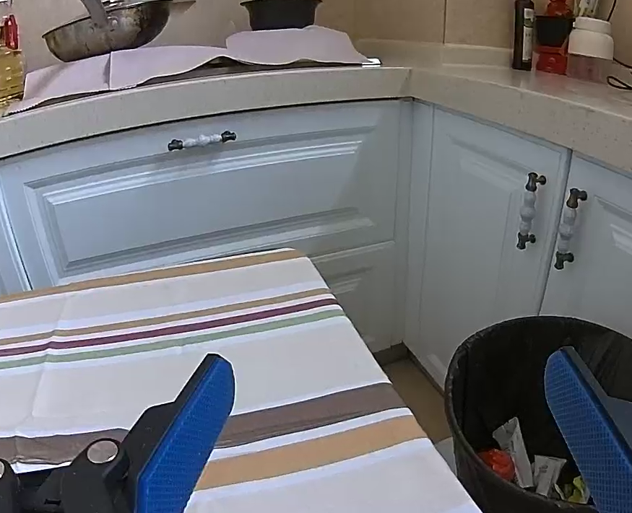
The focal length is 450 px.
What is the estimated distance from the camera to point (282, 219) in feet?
2.833

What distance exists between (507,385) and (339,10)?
1180 mm

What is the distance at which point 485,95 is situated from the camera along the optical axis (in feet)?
1.991

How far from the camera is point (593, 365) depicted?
0.453 metres

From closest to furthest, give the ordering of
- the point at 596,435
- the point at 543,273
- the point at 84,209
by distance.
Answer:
the point at 596,435 < the point at 543,273 < the point at 84,209

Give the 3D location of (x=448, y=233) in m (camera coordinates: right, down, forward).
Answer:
(0.254, -0.044, 0.826)

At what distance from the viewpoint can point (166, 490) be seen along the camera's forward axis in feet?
0.252

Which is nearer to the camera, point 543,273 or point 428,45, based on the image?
point 543,273

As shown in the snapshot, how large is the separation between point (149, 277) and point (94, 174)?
1.080 ft

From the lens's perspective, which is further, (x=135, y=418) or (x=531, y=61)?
(x=531, y=61)

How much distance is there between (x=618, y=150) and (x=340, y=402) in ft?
1.314

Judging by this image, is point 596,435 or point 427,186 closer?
point 596,435

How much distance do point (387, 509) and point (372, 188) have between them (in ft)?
2.402

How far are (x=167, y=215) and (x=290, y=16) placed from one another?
533 millimetres

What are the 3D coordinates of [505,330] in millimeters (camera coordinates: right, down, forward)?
(218, 88, 477)

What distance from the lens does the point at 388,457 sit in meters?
0.265

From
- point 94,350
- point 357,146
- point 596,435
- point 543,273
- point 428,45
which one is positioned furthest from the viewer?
point 428,45

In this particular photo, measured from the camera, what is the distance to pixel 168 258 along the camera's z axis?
0.815m

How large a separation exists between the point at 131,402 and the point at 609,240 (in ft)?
1.827

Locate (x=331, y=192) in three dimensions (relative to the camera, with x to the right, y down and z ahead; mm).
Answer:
(29, -127, 871)

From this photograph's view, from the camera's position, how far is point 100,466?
72 millimetres

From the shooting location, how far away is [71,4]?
953 millimetres

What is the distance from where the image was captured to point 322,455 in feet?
0.889
